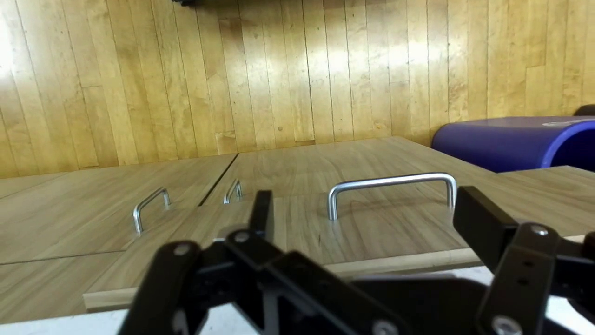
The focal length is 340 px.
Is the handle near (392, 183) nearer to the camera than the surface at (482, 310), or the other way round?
The surface at (482, 310).

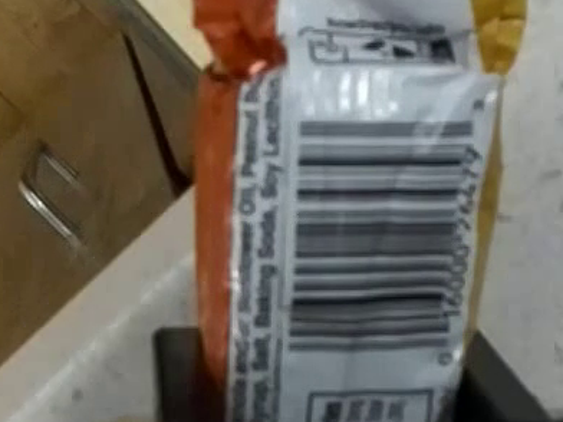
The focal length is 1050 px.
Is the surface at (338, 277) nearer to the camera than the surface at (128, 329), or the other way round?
The surface at (338, 277).

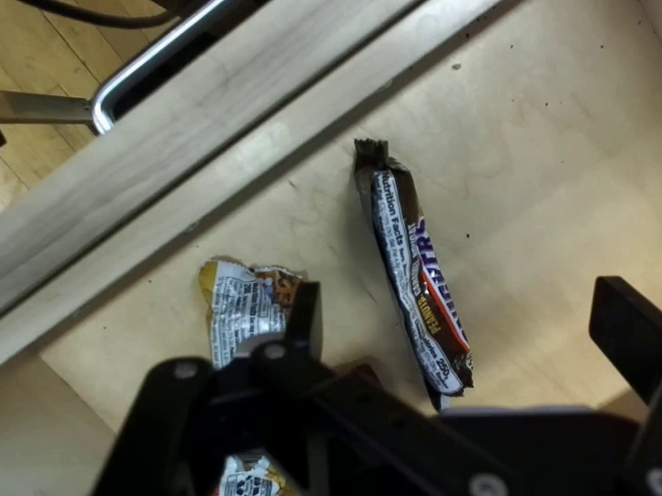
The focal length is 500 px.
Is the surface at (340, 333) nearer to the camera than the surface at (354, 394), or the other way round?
The surface at (354, 394).

